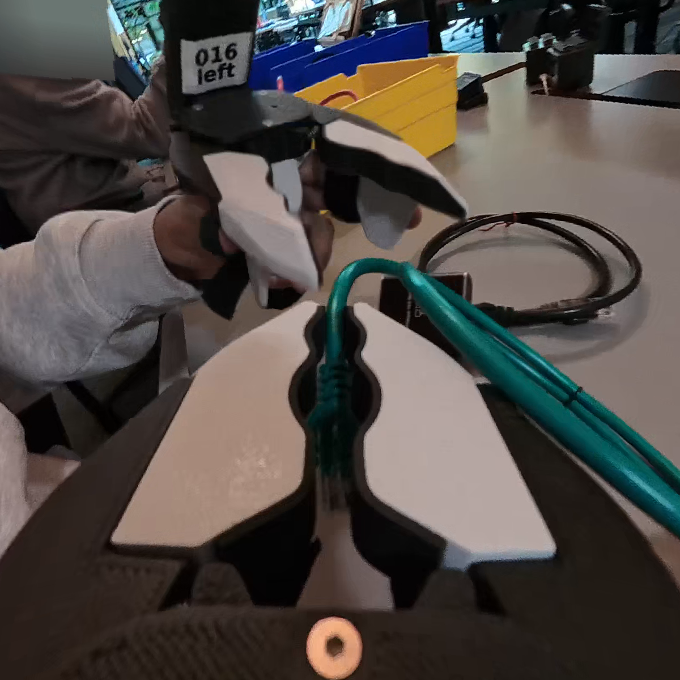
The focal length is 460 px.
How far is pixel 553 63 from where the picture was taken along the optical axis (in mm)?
655

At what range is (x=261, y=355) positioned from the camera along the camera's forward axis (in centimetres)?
10.4

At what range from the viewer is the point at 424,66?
59.4 cm

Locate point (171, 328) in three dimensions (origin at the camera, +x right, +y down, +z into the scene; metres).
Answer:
(-0.159, -0.013, 0.432)

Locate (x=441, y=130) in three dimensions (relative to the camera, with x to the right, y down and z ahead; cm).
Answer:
(13.2, -27.4, 58.2)

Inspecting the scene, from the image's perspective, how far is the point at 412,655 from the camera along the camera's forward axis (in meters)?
0.051

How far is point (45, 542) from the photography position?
0.065 metres

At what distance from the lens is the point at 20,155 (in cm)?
100.8

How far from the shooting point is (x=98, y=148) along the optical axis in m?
0.996

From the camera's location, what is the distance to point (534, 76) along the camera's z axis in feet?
2.363

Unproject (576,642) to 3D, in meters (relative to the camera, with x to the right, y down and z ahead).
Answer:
(0.028, 0.036, 0.056)

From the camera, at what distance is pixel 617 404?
0.236 metres
